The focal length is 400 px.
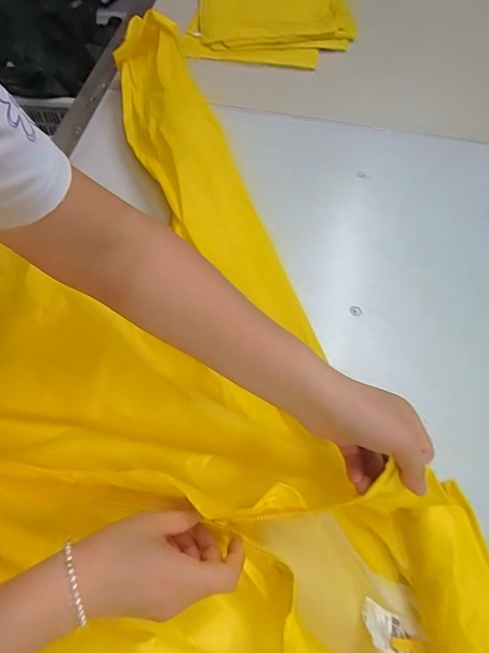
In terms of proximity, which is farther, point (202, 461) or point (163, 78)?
point (163, 78)

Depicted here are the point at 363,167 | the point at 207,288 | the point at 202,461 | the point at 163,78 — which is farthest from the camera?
the point at 363,167

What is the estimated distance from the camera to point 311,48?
0.752 meters

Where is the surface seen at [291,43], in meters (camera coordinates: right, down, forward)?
(0.086, -0.549, 0.743)

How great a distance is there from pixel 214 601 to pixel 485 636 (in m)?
0.207

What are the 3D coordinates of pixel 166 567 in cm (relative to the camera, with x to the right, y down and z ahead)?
(-5.8, 16.8, 29.3)

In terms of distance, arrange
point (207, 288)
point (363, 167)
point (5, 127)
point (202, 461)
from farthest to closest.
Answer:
point (363, 167) → point (202, 461) → point (207, 288) → point (5, 127)

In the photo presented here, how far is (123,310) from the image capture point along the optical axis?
31.8 centimetres

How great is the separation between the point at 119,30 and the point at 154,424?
5.456 feet

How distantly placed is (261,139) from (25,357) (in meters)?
0.507

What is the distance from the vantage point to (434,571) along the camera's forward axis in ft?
1.211

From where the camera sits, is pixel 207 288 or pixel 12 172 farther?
pixel 207 288

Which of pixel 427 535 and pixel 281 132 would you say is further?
pixel 281 132

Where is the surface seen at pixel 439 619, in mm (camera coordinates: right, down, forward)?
(151, 230, 362)

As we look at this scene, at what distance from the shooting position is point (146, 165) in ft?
1.772

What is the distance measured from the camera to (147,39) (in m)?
0.595

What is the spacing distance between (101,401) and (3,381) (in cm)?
11.9

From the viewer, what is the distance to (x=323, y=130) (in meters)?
0.671

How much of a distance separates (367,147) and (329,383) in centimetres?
48.5

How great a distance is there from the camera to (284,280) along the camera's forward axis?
1.686 feet

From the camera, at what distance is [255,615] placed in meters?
0.357

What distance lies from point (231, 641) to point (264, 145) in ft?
2.122

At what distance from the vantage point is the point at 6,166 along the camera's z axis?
204mm
